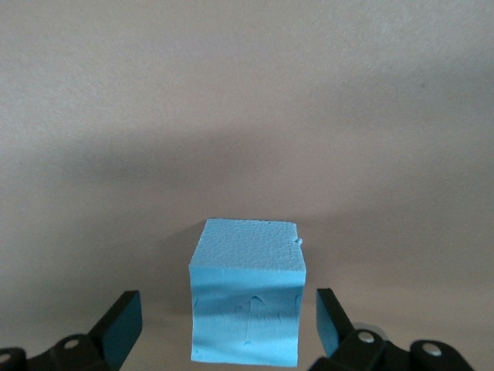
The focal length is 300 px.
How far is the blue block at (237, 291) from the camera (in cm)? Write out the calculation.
Physical size ≈ 5.4 cm
Endpoints: (192, 289), (302, 295)
Size in pixels = √((302 - 192)² + (295 - 289)²) = 110 px
Distance = focal length × physical size / size in pixels = 300 × 5.4 / 110 = 14.7 cm
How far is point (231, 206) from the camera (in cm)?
19.8
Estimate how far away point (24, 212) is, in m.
0.207
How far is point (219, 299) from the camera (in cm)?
14.6
